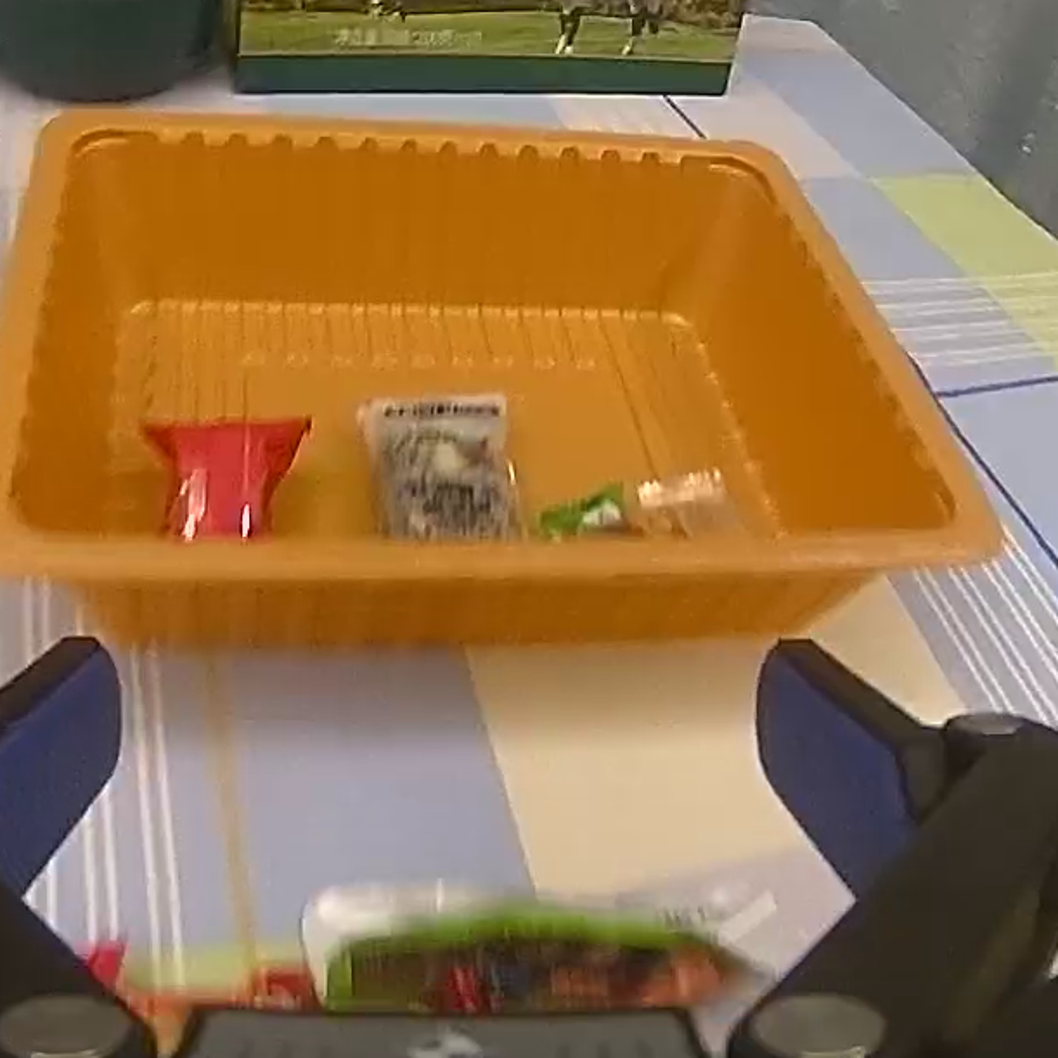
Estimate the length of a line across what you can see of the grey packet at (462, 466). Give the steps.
Physical span ≈ 4.4 cm
Edges: (371, 479), (512, 460)
Span in pixels = √((512 - 371)² + (479 - 460)²) = 142 px
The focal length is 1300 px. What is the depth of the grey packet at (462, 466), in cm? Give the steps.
Depth = focal length · physical span / span in pixels = 1300 · 4.4 / 142 = 40.3 cm
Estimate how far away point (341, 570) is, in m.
0.296
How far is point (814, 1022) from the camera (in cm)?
6.0
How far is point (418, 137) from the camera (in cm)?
45.8
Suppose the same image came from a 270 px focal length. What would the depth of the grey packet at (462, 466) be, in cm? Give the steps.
Depth = focal length · physical span / span in pixels = 270 · 4.4 / 142 = 8.4 cm
